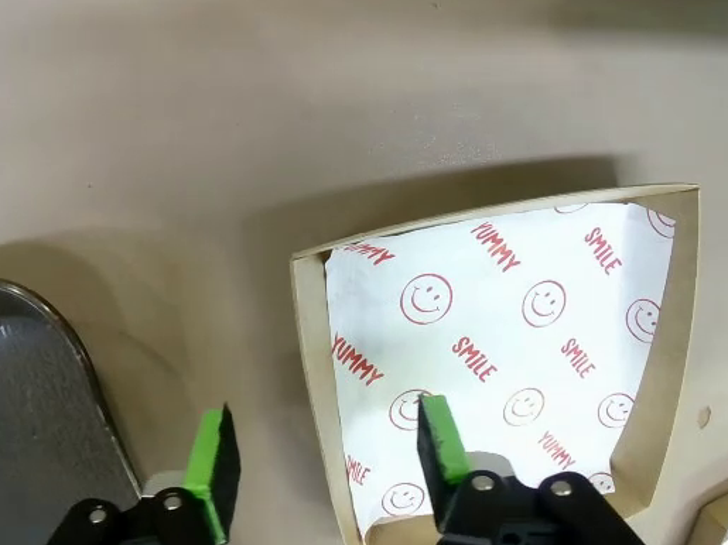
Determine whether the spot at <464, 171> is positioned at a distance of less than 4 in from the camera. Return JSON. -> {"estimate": false}
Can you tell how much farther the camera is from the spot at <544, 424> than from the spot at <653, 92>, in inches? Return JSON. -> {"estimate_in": 1.4}
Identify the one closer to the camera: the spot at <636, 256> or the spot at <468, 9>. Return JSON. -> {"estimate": "spot at <468, 9>"}
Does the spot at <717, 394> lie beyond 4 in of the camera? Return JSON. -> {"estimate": true}
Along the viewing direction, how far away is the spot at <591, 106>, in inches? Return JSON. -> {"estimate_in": 6.2}
